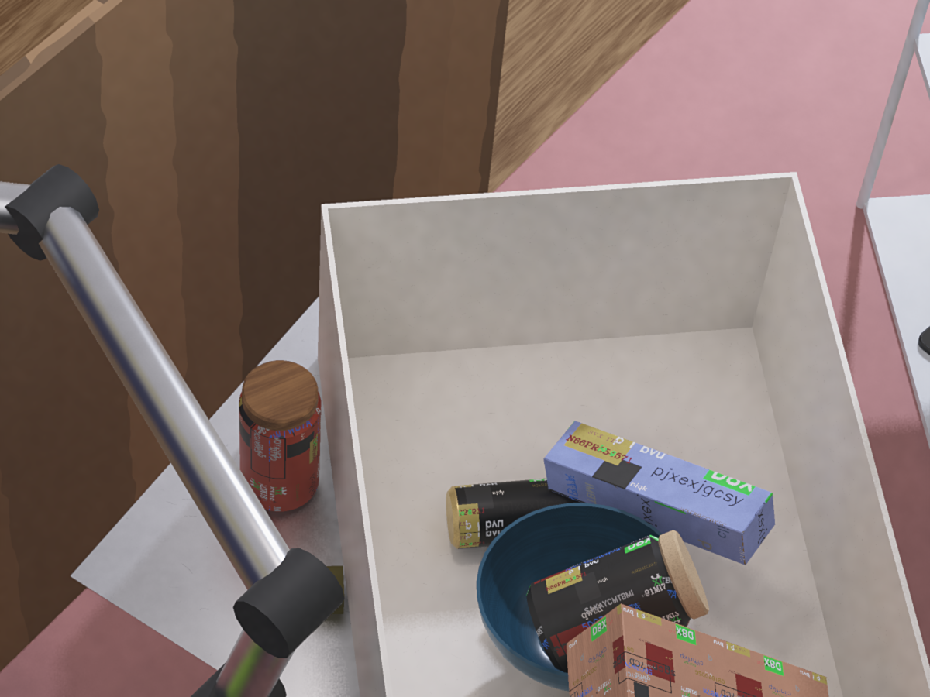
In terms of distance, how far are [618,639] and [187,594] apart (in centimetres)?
43.9

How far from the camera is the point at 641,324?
2.275 metres

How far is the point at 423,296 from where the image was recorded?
2195 mm

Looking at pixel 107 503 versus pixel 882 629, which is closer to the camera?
pixel 882 629

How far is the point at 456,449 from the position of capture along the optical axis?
7.242 ft

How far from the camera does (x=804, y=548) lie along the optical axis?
7.123 ft

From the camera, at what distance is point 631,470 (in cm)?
207.6

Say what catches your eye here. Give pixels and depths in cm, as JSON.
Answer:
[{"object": "box", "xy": [661, 491], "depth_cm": 205.4}]

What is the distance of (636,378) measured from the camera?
2.263 metres

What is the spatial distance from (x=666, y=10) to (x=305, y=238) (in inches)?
34.02

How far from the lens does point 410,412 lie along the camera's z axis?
7.305ft

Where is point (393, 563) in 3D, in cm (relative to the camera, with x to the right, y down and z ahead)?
(-6.0, 18.1, 213.8)

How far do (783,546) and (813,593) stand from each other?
50 millimetres

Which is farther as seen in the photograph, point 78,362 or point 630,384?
point 78,362

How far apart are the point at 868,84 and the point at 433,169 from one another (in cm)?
80.3

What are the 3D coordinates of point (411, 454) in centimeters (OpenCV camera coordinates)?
(-4.6, 9.2, 220.1)

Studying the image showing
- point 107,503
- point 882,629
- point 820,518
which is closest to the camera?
point 882,629

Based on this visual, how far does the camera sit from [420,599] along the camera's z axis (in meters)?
2.119
